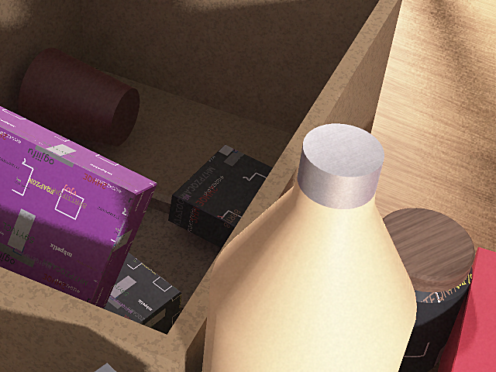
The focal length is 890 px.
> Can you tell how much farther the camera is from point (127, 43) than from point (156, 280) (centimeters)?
~25.5 cm
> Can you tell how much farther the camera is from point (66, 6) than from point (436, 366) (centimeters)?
~15.7 cm
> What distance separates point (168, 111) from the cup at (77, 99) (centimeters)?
~11.4 cm
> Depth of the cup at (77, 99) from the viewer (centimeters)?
~73.7 cm
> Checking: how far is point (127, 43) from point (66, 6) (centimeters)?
~6.6 cm
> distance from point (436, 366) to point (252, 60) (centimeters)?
~31.0 cm
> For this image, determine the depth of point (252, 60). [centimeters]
~78.7 cm
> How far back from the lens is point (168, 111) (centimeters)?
~82.8 cm
